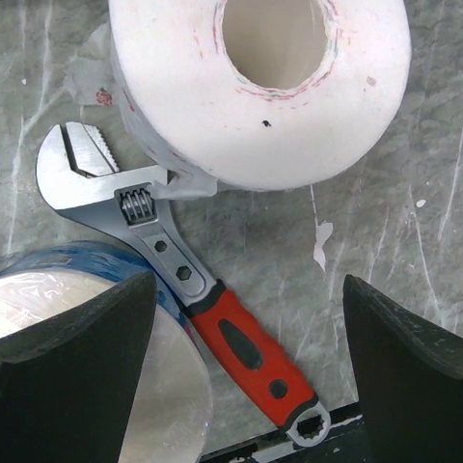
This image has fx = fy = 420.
How far should the end effector advance along its axis to be level with the white roll at (261, 82)? [meters]

approx. 0.055m

Does the ray from the fingers go within 0.02m of the white roll at (261, 82)? Answer yes or no.

no

